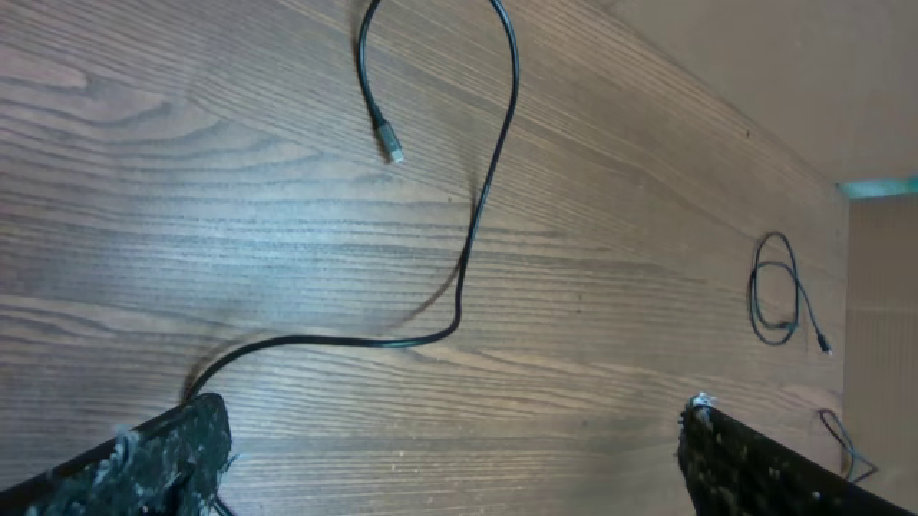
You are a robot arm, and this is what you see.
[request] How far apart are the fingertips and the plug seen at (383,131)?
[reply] Something like 0.283m.
